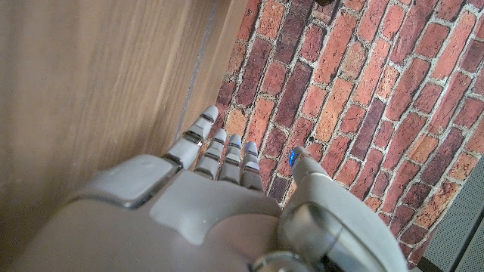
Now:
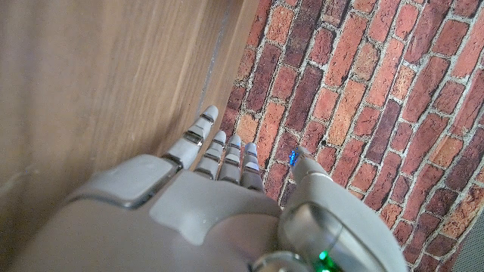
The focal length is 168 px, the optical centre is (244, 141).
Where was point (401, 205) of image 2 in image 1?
[381, 198]
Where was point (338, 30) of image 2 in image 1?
[328, 27]
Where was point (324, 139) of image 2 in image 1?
[312, 135]
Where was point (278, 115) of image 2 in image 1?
[268, 110]
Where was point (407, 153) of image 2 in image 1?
[388, 149]
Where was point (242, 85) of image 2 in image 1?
[232, 79]
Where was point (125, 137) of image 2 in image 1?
[107, 140]
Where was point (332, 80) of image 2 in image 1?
[321, 77]
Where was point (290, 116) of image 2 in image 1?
[280, 112]
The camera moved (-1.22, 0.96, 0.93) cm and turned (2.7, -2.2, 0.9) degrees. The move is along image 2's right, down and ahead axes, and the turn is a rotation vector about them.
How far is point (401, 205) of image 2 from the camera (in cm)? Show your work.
Match in image 1: (381, 198)
Lens distortion: small, but non-square pixels can throw off triangulation
Depth by eye ≈ 57.9 cm
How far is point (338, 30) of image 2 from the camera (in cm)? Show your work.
Match in image 1: (328, 27)
Lens distortion: small, but non-square pixels can throw off triangulation
Depth by eye ≈ 49.0 cm
